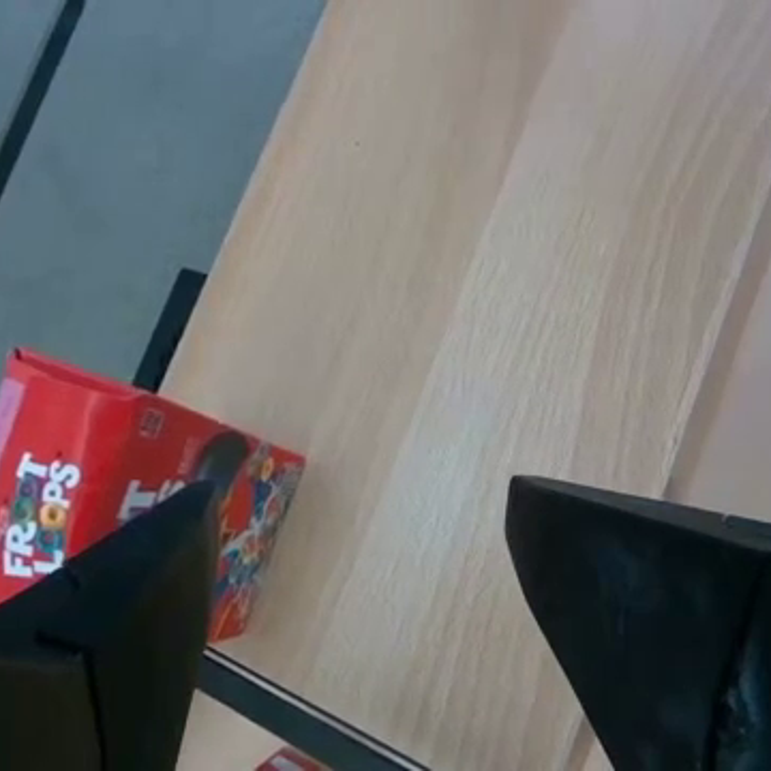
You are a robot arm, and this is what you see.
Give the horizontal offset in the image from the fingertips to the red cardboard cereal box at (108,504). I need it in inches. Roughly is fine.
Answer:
About 2 inches to the left, I think.
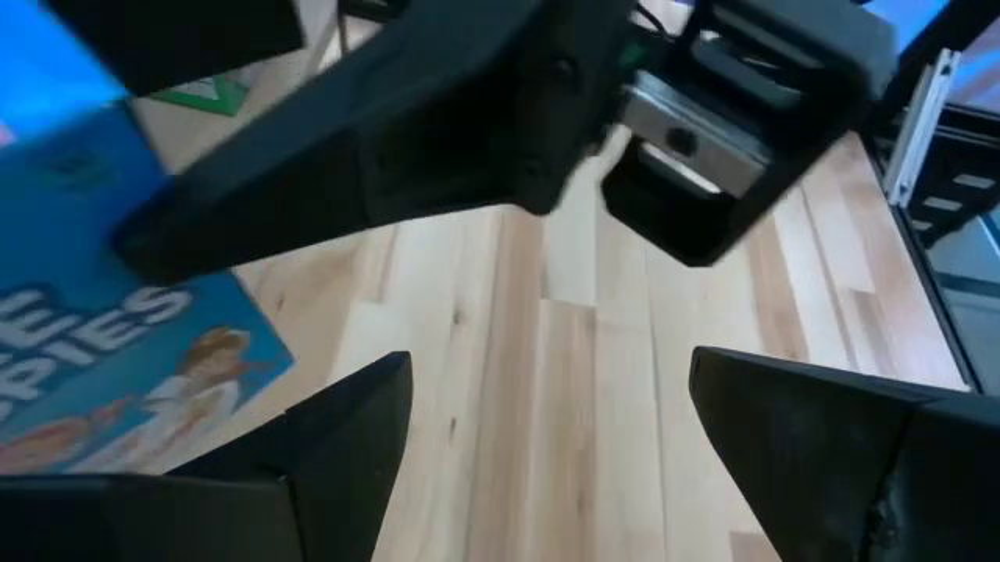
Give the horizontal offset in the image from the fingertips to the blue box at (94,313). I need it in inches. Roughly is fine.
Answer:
About 3 inches to the left, I think.
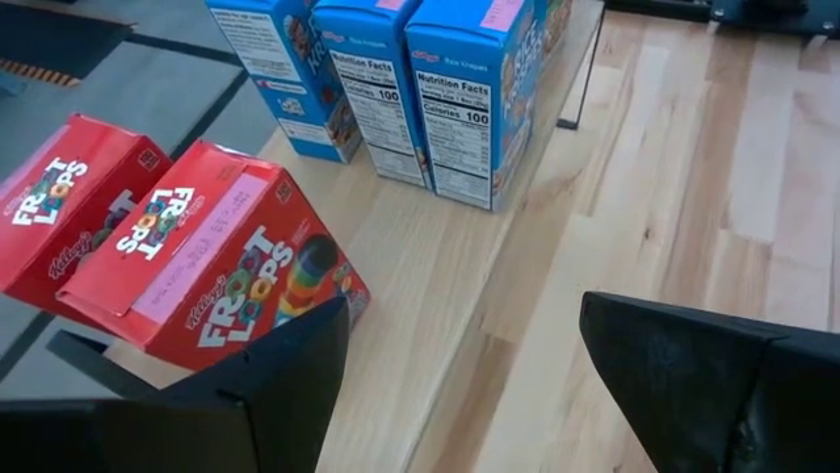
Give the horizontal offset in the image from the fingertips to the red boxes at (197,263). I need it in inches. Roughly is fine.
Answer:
About 3 inches to the left, I think.
